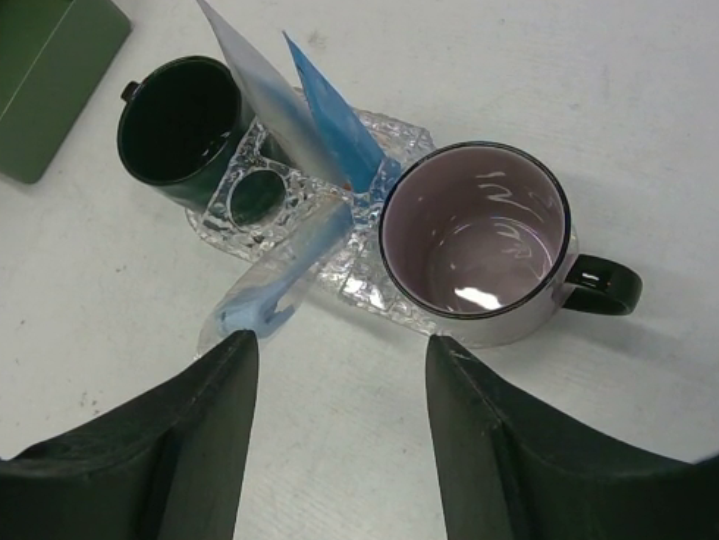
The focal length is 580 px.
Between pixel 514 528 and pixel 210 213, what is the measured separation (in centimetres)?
28.5

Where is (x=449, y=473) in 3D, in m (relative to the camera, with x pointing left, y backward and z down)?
(-0.018, -0.115, 0.041)

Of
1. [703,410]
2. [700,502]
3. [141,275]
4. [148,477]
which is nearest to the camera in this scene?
[700,502]

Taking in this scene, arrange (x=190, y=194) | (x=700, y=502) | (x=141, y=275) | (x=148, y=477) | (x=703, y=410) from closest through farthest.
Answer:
(x=700, y=502), (x=148, y=477), (x=703, y=410), (x=190, y=194), (x=141, y=275)

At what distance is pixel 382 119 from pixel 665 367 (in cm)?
20.1

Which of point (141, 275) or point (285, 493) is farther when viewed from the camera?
point (141, 275)

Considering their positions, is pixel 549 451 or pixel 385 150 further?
pixel 385 150

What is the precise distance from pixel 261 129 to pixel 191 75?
7.9 centimetres

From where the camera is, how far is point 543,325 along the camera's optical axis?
0.334m

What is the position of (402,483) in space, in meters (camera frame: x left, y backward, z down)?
(-0.025, -0.333, 0.124)

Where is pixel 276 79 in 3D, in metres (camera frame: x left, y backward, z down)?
(0.039, -0.273, -0.090)

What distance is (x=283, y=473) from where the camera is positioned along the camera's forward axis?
357mm

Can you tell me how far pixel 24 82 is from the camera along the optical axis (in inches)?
17.96

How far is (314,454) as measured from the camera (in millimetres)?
355

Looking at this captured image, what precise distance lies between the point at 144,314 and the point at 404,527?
0.240m

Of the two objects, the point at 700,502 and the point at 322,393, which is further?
the point at 322,393

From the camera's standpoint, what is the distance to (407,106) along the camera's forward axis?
0.405 metres

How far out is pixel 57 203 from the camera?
49.0 centimetres

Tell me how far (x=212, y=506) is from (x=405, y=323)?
0.265 meters

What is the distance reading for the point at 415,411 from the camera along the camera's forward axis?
1.124 ft

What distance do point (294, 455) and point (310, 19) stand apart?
0.329 metres

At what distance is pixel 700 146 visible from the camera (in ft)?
1.097

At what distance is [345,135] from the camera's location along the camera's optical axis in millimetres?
280
